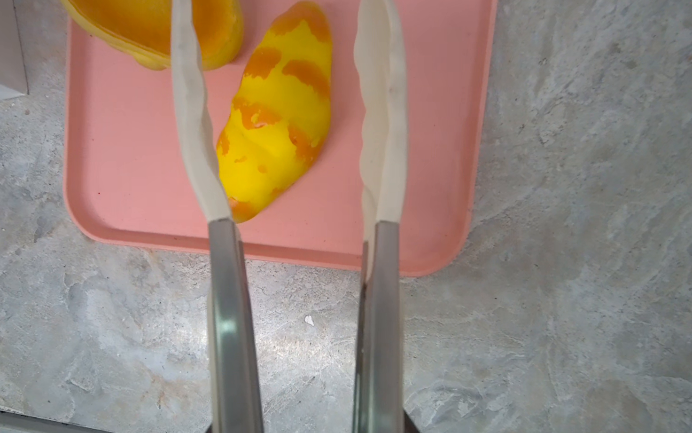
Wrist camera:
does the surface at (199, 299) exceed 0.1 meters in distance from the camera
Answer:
Yes.
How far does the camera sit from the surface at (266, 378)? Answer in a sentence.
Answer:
The picture puts the surface at (266, 378) at a depth of 0.212 meters.
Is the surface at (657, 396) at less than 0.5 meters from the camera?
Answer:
Yes.
